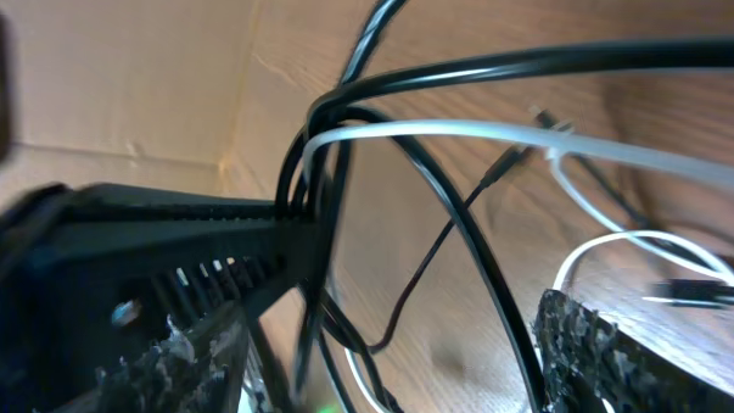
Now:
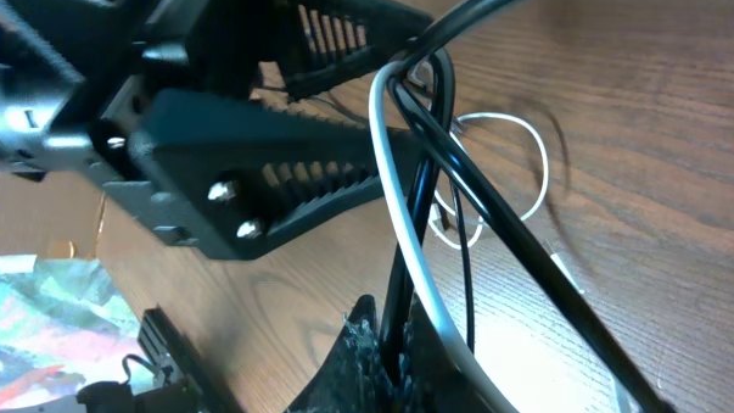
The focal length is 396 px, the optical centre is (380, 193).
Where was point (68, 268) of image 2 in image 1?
hidden
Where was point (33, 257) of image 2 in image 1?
hidden
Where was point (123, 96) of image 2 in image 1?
moved
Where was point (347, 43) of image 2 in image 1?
moved
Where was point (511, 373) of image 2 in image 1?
out of view
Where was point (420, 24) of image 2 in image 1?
moved
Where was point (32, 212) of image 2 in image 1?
hidden
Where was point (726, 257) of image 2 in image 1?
out of view
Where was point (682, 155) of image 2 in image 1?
out of view
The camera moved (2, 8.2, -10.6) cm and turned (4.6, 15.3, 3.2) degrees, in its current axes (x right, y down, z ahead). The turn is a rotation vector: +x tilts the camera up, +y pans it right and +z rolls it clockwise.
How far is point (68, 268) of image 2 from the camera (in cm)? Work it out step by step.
Match in image 1: hidden, so can't triangulate
Depth by eye: about 89.0 cm
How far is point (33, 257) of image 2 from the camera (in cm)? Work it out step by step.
Match in image 1: hidden, so can't triangulate
Depth by eye: about 83.7 cm
